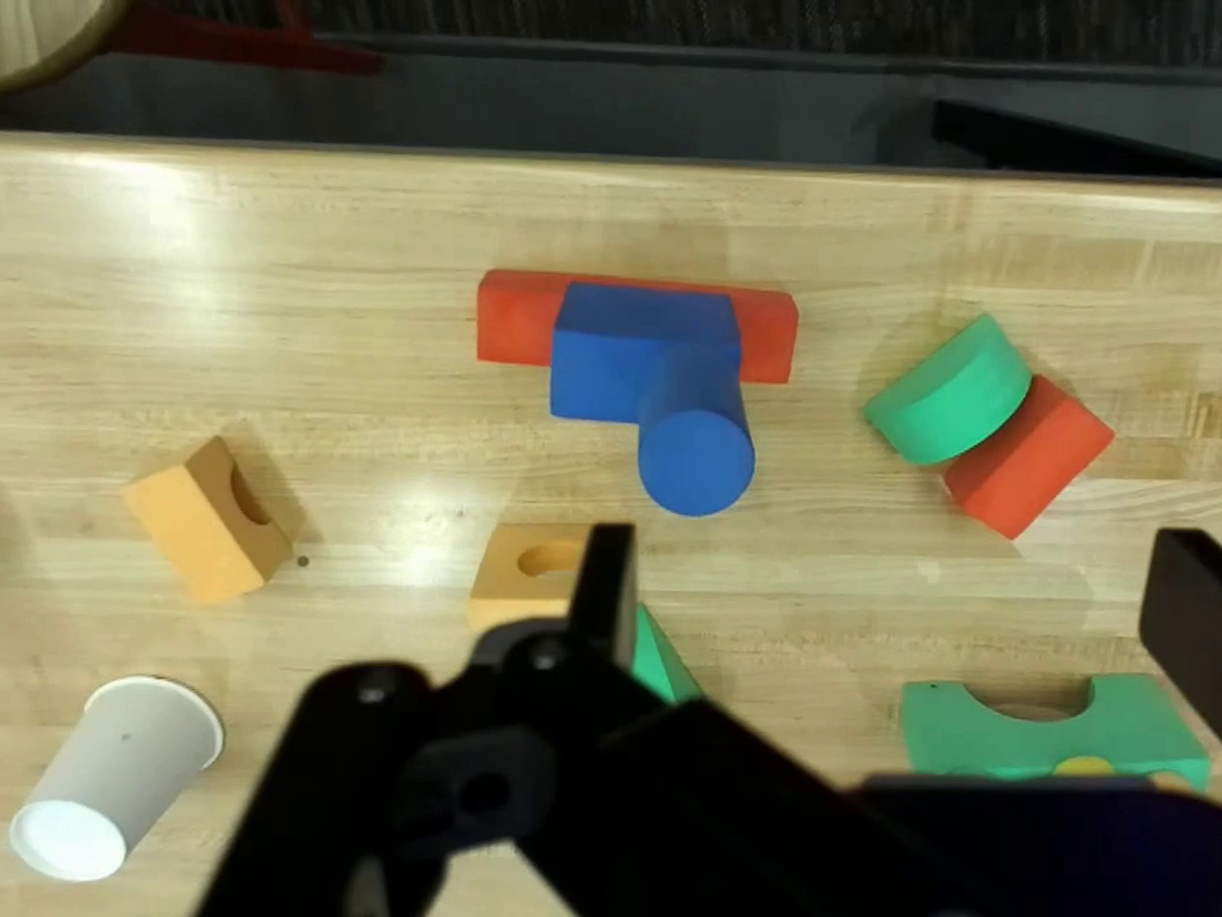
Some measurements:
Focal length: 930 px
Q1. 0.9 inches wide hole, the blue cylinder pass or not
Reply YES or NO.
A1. NO

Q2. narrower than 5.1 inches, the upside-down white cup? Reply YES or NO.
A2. YES

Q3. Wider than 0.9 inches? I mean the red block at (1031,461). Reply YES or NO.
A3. YES

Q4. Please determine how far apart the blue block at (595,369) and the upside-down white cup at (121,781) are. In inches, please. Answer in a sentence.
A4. It's about 14.4 inches.

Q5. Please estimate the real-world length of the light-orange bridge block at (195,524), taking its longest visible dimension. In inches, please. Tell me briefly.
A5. Around 2.9 inches, longest side.

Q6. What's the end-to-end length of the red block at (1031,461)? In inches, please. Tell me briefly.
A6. Approximately 3.1 inches.

